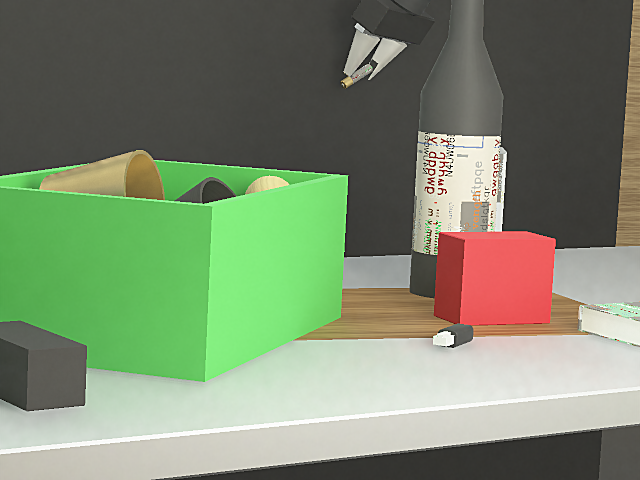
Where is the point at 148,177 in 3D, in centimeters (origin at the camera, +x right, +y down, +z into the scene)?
(-12.9, -4.7, 131.2)

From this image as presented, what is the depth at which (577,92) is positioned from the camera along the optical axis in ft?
7.37

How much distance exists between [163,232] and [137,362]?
0.304ft

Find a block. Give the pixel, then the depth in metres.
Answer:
(40, 368), 1.075 metres

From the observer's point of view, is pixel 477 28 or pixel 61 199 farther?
pixel 477 28

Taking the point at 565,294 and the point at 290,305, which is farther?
the point at 565,294

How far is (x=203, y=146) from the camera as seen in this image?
1955 millimetres

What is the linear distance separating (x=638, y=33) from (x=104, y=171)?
12.883ft

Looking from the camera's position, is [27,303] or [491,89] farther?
[491,89]

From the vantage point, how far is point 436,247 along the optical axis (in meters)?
1.58

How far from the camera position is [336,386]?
3.915 feet

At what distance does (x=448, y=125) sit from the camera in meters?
1.57

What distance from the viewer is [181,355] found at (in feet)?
3.88

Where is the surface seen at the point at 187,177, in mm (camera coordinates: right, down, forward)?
(-113, -53, 1483)

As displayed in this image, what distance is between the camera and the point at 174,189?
1.49m

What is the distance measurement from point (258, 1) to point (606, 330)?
27.86 inches

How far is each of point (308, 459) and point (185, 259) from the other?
6.74 inches

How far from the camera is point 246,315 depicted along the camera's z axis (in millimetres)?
1246

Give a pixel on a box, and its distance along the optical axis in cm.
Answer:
(494,278), 145.7 cm
